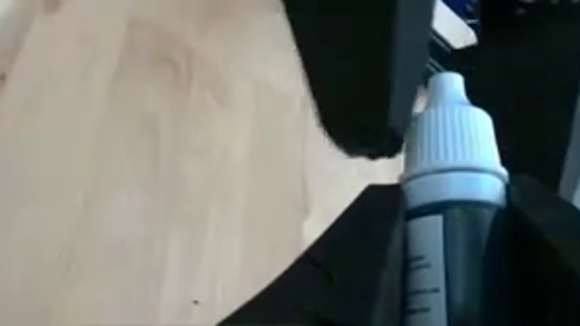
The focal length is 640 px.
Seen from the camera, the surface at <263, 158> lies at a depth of 15.9 inches.
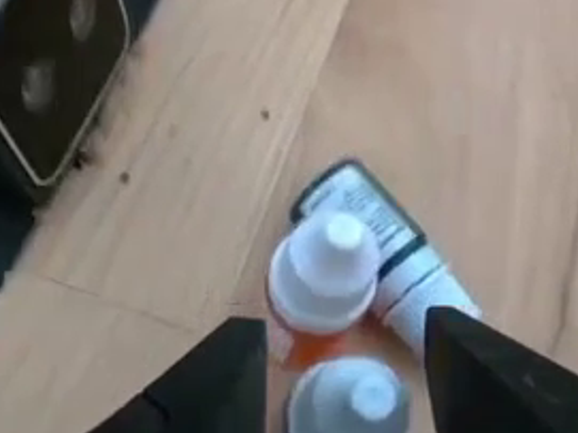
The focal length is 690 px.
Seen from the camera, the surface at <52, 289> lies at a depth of 5.5 inches.
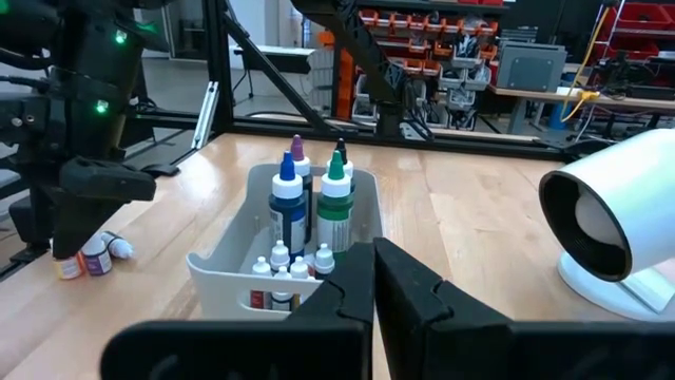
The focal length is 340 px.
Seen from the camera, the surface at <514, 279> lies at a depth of 13.9 inches.
